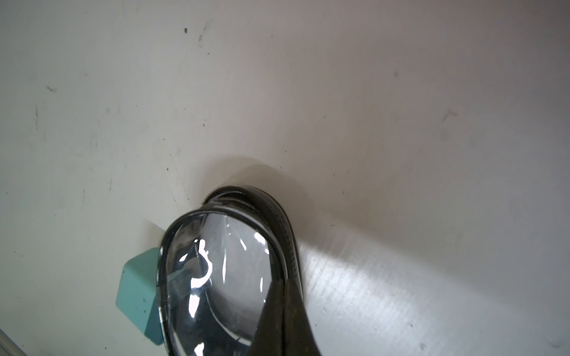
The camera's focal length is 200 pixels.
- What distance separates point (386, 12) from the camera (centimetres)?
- The camera is 8.8 centimetres from point (386, 12).
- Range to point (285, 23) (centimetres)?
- Estimated at 10.1 centimetres.
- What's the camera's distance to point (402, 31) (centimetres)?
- The depth is 8.7 centimetres.
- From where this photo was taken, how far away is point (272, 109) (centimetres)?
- It's 11.0 centimetres away.
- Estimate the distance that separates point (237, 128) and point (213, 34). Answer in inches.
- Looks like 2.0 inches.
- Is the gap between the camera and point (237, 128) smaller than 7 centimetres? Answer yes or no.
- no
